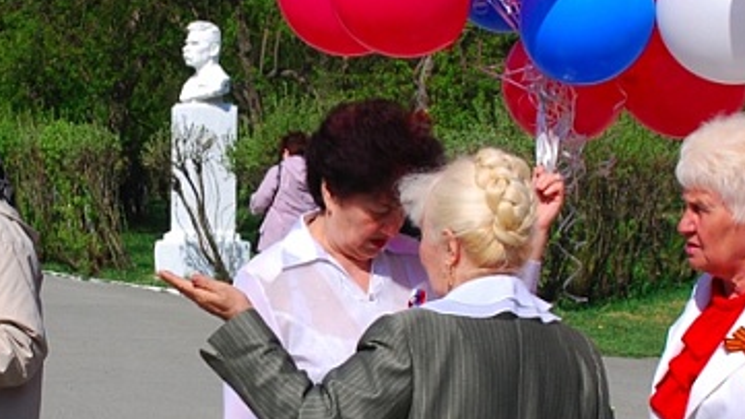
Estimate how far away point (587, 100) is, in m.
4.836
